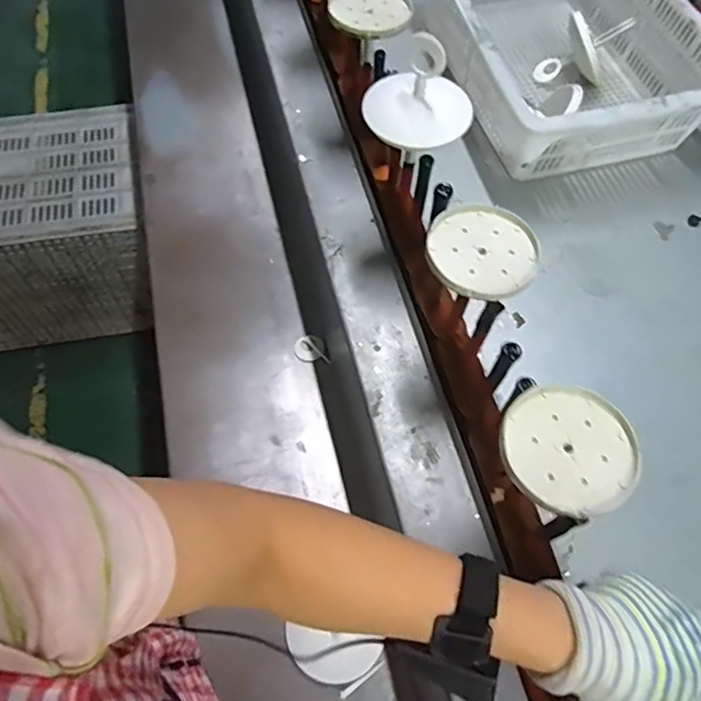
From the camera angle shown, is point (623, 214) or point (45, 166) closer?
point (623, 214)

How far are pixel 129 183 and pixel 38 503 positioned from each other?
4.258 feet

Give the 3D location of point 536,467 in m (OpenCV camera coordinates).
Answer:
(0.154, 0.096, 0.466)

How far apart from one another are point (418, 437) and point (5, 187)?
1.201 m

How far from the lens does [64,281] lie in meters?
1.425

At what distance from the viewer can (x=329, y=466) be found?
2.695 ft

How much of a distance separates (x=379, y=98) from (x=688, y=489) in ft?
1.928

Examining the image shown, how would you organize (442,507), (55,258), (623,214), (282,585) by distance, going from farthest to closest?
(55,258)
(623,214)
(442,507)
(282,585)

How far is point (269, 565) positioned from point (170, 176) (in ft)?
3.092

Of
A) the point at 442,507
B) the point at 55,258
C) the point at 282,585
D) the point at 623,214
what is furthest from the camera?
the point at 55,258

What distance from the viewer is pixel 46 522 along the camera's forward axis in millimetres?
216

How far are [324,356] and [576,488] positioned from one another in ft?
1.704

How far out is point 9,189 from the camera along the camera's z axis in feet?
4.330

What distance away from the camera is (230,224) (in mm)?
1054

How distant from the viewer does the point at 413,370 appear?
0.716 m

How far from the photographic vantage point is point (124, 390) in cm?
156.3

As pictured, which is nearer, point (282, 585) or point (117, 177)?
point (282, 585)

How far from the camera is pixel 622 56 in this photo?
0.962 meters

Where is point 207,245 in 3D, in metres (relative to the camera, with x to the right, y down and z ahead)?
(-0.257, -0.189, 1.020)

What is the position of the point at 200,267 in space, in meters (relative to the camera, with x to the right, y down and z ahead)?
(-0.264, -0.146, 1.003)

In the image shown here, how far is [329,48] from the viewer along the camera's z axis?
3.202 ft

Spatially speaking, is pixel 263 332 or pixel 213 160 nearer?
pixel 263 332

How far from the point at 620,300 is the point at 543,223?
0.158 metres
